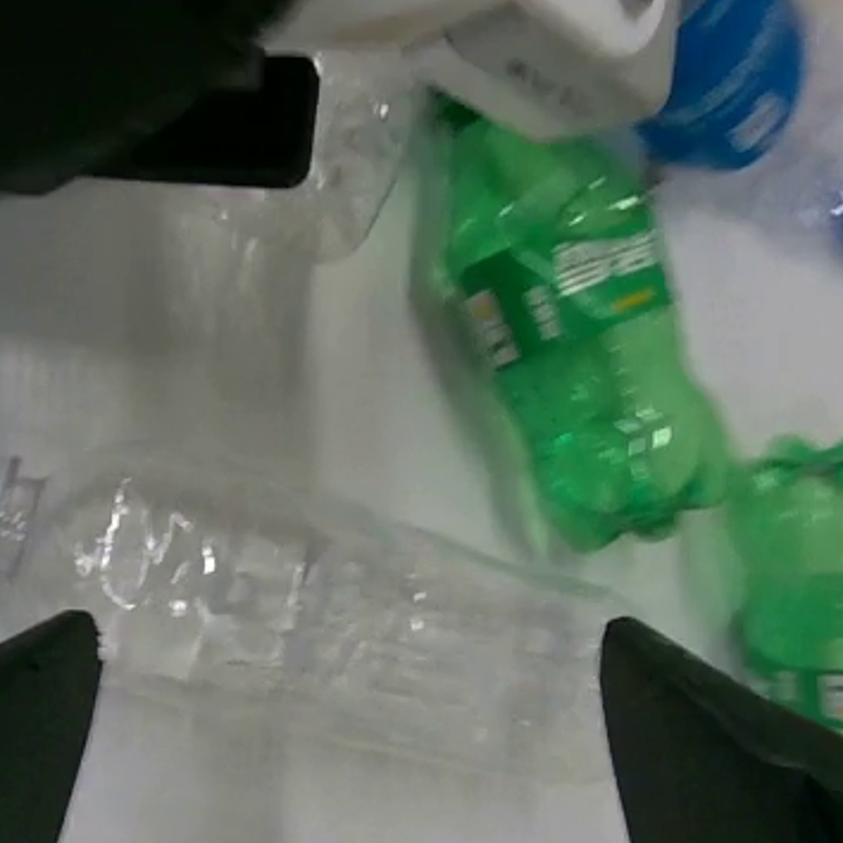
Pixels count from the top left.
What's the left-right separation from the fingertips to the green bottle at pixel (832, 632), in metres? Right 0.157m.
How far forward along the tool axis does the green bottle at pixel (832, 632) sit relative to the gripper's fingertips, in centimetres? Roughly 9.1cm.
